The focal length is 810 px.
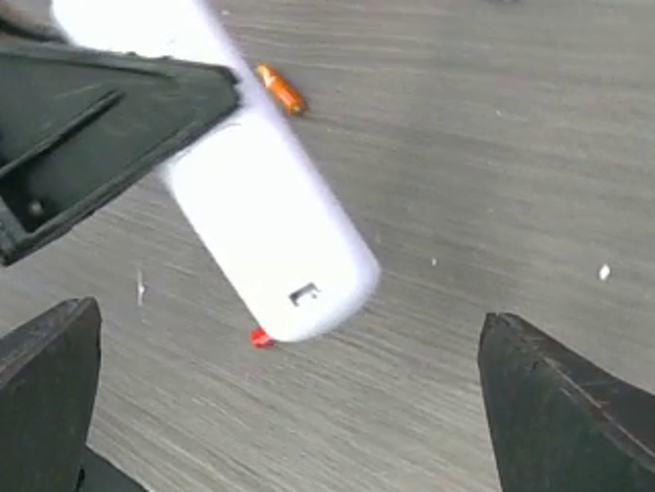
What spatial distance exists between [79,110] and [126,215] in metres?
0.28

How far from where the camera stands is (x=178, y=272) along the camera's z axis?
1.542ft

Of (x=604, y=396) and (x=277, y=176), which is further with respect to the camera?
(x=277, y=176)

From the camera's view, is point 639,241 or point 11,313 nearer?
point 639,241

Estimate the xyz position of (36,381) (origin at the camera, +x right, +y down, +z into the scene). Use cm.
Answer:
(-4.2, 2.0, 11.5)

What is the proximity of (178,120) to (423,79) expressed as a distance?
204 mm

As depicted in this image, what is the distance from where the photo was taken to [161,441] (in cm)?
44.4

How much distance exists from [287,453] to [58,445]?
0.928ft

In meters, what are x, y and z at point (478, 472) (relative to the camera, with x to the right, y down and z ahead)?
(0.064, 0.096, 0.344)

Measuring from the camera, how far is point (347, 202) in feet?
1.37

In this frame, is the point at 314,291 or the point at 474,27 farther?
the point at 474,27

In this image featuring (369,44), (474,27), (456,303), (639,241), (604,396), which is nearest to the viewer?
(604,396)

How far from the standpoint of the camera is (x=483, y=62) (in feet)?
1.30

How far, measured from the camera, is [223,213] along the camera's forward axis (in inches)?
9.86

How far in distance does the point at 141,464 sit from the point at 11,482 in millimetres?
359

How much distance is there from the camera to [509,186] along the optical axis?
37.1 centimetres

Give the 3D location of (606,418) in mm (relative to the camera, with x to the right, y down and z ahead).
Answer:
(32, 20, 94)

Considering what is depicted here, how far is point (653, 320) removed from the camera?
0.32 metres

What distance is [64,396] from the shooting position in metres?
0.13

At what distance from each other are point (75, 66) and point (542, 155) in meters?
0.22

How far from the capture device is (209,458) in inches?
16.67

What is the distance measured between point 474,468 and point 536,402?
0.795ft

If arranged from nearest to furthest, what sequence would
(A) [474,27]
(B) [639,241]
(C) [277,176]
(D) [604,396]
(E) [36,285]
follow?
(D) [604,396], (C) [277,176], (B) [639,241], (A) [474,27], (E) [36,285]
